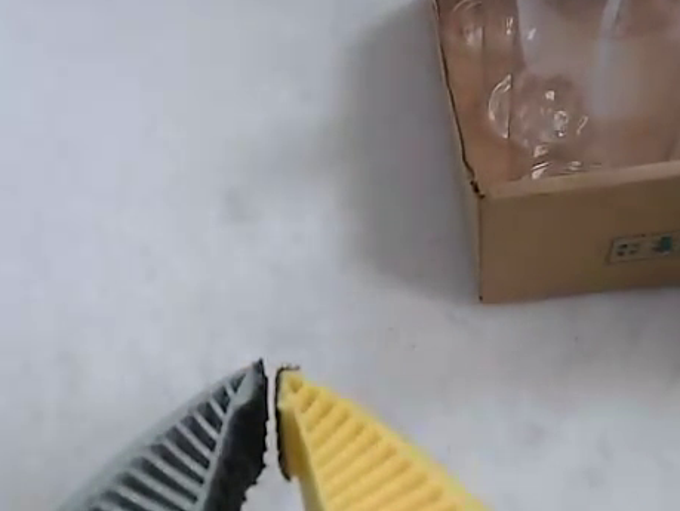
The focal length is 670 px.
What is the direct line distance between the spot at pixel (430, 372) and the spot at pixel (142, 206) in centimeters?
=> Estimated: 13.2 centimetres.
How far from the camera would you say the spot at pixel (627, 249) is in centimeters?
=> Looks like 18.4 centimetres.
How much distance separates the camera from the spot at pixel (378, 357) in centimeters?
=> Its depth is about 20.5 centimetres.
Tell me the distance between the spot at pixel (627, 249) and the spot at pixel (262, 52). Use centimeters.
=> Straight line: 18.2 centimetres.
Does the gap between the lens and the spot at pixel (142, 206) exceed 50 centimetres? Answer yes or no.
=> No.
